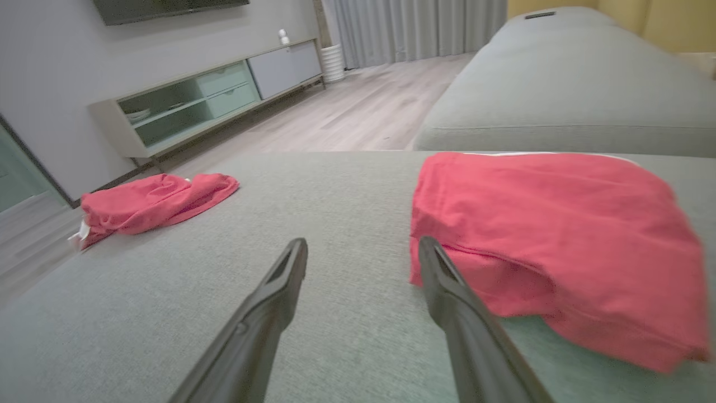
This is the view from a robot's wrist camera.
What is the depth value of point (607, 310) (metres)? roughly 0.115 m
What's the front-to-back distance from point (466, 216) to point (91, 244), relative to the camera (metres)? roughly 0.229 m
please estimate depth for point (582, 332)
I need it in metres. roughly 0.124 m
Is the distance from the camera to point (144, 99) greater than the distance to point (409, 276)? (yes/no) yes
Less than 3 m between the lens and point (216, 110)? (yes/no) yes
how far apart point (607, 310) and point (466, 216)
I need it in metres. roughly 0.081 m
